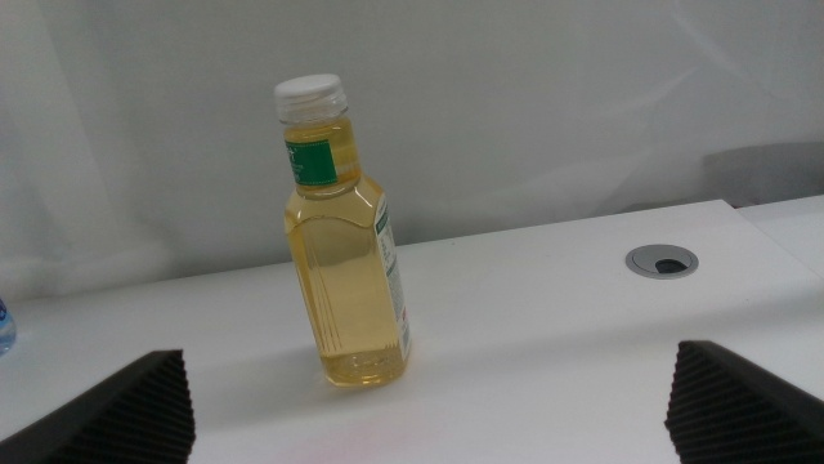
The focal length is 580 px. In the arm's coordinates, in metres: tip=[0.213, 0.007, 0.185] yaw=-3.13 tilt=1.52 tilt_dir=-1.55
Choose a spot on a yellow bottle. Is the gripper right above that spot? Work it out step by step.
Yellow bottle: at (343, 239)
Going straight down, the gripper lands: below the image
Gap right in the image ≈ -0.054 m
Gap up in the image ≈ 0.212 m
Image right, in the arm's axes = (cos(yaw), sin(yaw)) = (cos(-3.13), sin(-3.13)) = (-1.000, -0.012)
Image up, in the arm's axes = (-sin(yaw), cos(yaw)) = (0.012, -1.000)
Move = gap right × image right + gap up × image up = -0.054 × (-1.000, -0.012) + 0.212 × (0.012, -1.000) = (0.057, -0.211) m
Target = tip + move = (0.213, 0.007) + (0.057, -0.211) = (0.270, -0.204) m
Length of the move = √(0.057² + (-0.211)²) = 0.219 m
Lined up (within 0.02 m)? 0.219 ≥ 0.02, so no
